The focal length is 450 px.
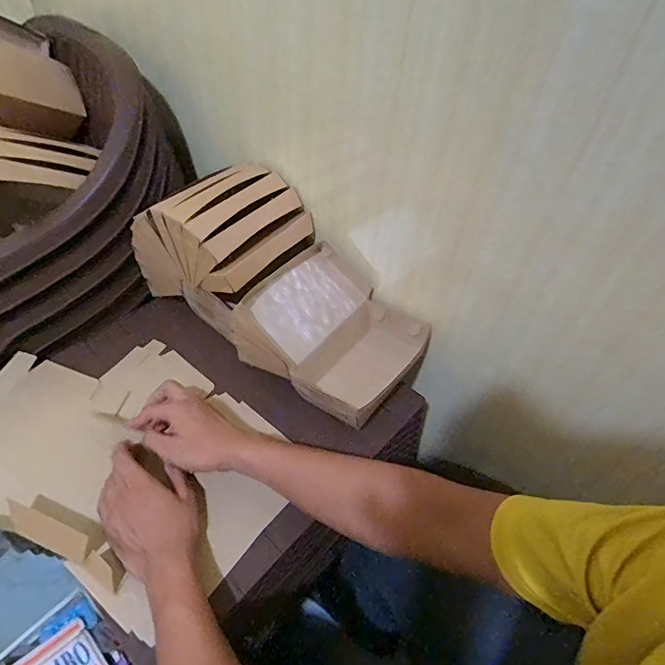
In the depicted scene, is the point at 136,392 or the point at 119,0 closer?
the point at 136,392

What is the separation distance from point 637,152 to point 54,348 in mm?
745

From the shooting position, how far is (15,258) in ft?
2.08

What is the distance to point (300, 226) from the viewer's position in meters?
0.70

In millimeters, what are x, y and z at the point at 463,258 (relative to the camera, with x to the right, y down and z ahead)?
(156, -89, 539)

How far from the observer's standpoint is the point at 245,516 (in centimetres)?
52.6

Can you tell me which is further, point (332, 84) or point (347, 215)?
point (347, 215)

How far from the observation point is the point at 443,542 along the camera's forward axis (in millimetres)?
421

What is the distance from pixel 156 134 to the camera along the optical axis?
0.71 m

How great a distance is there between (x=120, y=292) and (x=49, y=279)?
3.85 inches

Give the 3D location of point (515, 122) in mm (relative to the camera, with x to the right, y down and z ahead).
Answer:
(166, -189, 409)

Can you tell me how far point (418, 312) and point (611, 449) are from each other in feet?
0.94

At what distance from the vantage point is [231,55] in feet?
2.02

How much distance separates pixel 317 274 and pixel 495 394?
0.30 m

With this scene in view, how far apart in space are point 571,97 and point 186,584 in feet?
1.77

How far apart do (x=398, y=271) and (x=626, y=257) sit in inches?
10.83

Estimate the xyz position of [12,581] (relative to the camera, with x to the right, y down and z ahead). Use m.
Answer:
(-0.695, 0.542, 0.986)

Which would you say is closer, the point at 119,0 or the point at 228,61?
the point at 228,61

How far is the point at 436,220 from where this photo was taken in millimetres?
537

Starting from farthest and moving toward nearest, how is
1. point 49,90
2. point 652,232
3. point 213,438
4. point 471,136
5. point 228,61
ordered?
point 49,90 → point 228,61 → point 213,438 → point 471,136 → point 652,232

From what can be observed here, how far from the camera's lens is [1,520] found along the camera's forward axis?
490 millimetres

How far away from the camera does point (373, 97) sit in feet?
1.65

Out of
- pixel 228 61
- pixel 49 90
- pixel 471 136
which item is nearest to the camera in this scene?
pixel 471 136
